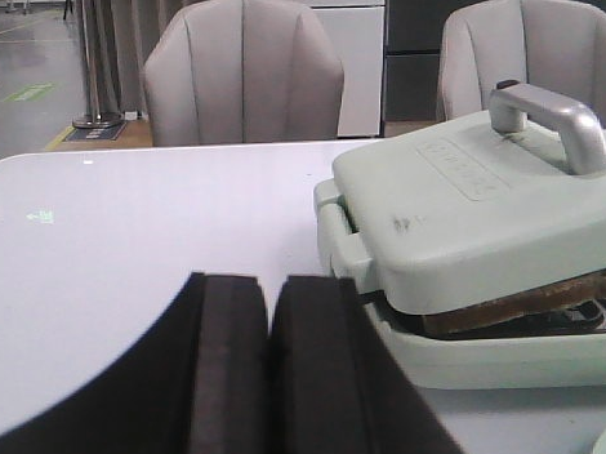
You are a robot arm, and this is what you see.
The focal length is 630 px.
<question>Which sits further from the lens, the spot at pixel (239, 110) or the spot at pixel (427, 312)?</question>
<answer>the spot at pixel (239, 110)</answer>
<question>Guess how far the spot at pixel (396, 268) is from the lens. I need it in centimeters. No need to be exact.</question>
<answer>36cm</answer>
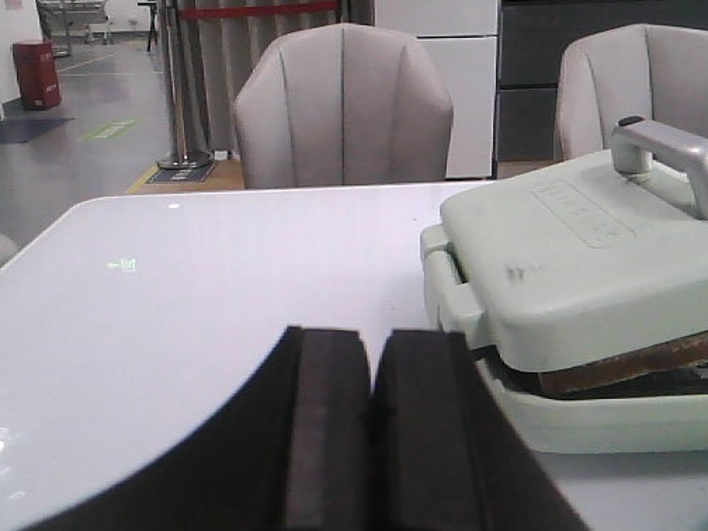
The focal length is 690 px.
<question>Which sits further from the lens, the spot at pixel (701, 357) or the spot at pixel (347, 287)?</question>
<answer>the spot at pixel (347, 287)</answer>
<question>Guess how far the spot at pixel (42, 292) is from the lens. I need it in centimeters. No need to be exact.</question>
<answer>65cm</answer>
